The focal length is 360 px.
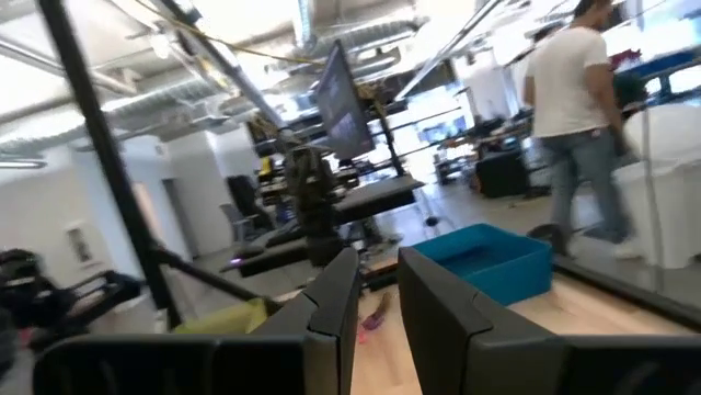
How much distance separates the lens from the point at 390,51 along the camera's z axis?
5.263 metres

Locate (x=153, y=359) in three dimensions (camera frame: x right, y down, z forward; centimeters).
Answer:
(-1.9, 1.6, 3.4)

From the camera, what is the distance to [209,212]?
562.5 centimetres

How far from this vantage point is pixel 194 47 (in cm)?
380.2

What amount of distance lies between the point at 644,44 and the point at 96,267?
724.0 centimetres

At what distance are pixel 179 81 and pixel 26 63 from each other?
4.728ft

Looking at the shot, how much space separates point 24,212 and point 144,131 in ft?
5.841

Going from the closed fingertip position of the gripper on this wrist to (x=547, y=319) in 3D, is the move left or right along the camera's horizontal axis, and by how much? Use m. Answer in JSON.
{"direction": "right", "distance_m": 0.254}

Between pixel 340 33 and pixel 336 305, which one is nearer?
pixel 336 305

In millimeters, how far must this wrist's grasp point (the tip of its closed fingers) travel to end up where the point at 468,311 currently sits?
43

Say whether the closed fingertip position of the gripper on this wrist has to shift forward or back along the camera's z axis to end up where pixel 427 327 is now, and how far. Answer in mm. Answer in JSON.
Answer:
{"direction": "back", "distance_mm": 26}

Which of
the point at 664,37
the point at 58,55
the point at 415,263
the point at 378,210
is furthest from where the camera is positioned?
the point at 664,37

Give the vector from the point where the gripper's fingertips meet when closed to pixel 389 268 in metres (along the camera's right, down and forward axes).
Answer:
(0.085, 0.138, 0.713)

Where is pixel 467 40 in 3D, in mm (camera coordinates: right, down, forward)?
(1754, -2364, 5198)

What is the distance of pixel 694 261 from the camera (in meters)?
2.000

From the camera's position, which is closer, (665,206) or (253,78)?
(665,206)

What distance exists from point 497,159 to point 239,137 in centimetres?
391.7

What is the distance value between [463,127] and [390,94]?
1.204 meters

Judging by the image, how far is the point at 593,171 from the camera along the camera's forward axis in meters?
2.135

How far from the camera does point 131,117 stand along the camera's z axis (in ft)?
15.641

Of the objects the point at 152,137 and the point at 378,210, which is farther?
the point at 152,137

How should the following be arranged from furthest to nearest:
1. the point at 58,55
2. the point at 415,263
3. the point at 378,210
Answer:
the point at 378,210 > the point at 58,55 > the point at 415,263

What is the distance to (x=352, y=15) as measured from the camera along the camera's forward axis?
14.758 feet

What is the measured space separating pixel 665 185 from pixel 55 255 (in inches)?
236.57

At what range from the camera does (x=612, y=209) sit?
2.167 metres

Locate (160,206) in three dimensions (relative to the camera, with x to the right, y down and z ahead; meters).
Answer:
(-2.802, 0.091, 5.269)

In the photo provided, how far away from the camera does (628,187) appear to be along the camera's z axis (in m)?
2.028
